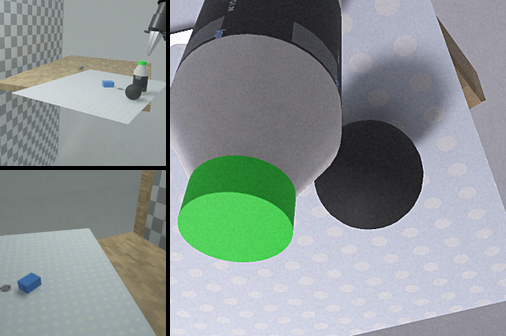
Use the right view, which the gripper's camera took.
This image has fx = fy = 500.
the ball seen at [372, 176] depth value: 23.1 cm
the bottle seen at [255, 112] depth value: 13.8 cm
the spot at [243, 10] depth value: 16.0 cm
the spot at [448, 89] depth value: 25.6 cm
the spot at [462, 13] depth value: 121.0 cm
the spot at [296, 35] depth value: 15.7 cm
